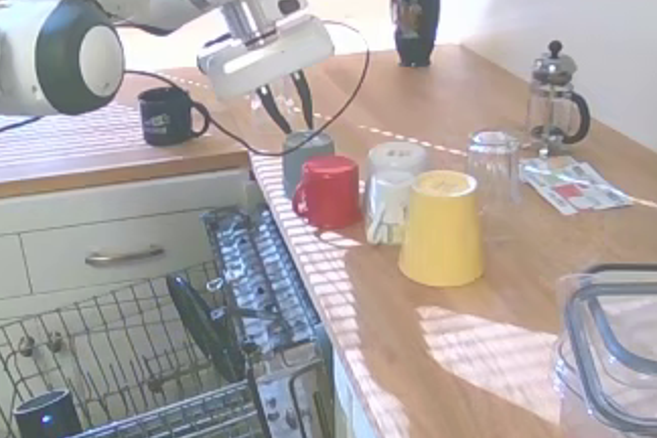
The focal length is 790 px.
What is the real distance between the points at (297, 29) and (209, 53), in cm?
13.9
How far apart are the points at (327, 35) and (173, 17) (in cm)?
23.3
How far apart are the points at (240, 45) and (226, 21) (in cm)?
4.2
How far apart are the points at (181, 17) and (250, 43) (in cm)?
11.8
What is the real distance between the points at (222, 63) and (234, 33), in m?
0.05
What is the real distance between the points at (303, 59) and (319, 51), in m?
0.03
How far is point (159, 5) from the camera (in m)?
1.11
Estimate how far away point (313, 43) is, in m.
1.19
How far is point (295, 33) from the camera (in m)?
1.19
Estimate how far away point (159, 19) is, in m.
1.12
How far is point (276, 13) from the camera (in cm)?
117.0
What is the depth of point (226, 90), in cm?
120.8
